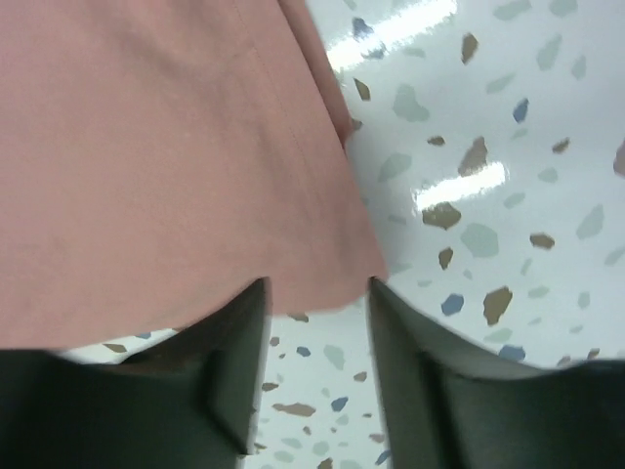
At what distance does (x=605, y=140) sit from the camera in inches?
7.49

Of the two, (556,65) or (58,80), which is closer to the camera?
(556,65)

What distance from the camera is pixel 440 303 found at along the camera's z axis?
23.4cm

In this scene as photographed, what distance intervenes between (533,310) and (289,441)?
19.8cm

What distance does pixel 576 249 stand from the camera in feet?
0.693

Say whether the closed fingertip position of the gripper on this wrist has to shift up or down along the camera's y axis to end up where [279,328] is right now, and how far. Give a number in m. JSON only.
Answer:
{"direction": "down", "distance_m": 0.041}

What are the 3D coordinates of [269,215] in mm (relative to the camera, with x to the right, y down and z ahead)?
(-31, -15, 229)

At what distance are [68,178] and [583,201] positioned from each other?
300 mm

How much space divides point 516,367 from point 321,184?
0.163 metres

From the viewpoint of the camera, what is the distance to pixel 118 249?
252mm

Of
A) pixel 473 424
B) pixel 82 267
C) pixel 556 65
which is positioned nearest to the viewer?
pixel 473 424

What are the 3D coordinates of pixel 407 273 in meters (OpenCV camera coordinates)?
(0.052, 0.019, 0.230)

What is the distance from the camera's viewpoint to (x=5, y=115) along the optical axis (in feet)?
0.751

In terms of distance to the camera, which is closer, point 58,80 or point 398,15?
point 398,15

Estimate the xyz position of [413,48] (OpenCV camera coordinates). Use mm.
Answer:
(46, -95, 188)

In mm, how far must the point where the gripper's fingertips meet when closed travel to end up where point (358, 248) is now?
84

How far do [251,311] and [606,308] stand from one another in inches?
8.49

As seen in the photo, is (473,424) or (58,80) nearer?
(473,424)

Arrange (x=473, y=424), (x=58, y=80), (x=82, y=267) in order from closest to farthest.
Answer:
(x=473, y=424), (x=58, y=80), (x=82, y=267)

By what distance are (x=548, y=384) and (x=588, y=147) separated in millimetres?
200

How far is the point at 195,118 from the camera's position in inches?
8.45

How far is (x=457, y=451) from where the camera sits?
0.205ft

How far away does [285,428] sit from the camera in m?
0.288

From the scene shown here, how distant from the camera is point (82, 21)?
0.204 m

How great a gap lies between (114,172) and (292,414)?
0.675 ft

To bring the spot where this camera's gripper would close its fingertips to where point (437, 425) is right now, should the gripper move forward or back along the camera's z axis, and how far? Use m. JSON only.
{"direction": "back", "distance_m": 0.083}

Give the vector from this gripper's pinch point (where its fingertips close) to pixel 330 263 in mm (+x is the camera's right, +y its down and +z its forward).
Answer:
(8, -4, 85)
